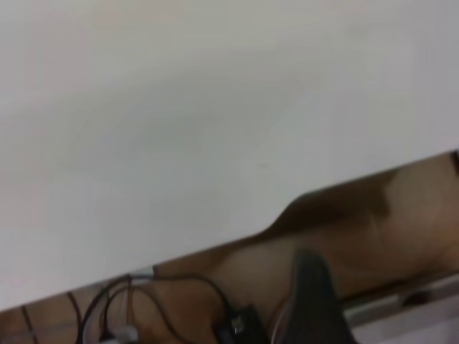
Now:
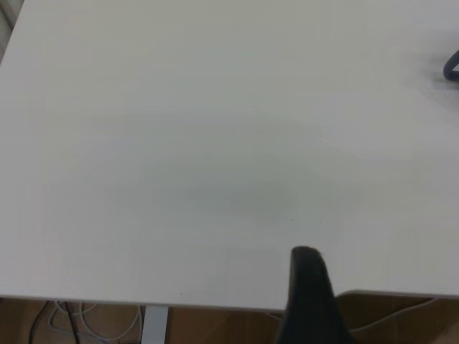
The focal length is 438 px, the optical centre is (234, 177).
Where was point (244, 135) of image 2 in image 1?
[147, 67]
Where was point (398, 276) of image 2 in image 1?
[344, 168]
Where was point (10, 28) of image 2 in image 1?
out of view
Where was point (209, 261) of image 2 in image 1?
[156, 216]
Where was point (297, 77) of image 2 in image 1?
out of view
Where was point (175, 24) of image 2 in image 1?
out of view
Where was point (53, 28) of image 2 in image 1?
out of view
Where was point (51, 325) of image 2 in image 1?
hidden
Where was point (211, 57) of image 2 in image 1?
out of view
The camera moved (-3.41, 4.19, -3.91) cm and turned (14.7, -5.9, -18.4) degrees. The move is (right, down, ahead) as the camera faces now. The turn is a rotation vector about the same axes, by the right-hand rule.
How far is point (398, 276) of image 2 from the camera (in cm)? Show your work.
Match in image 1: (344, 168)
Lens distortion: small
With the camera's turn undone = (344, 168) rotated by (-14.7, 5.9, 18.4) degrees = (376, 328)
Shift in y = 328 - 276 = 52 px
Pixels from centre = 328 - 177 = 151 px
Depth = (focal length * move down - pixels from centre * move ahead) / shift = (438 * 4.19 - 151 * (-3.91)) / 52 = (1835.22 - (-590.41)) / 52 = 2425.63 / 52 = 46.6 cm
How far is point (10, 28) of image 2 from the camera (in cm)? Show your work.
Match in image 1: out of view, so can't triangulate
Estimated depth ~ 63.4 cm
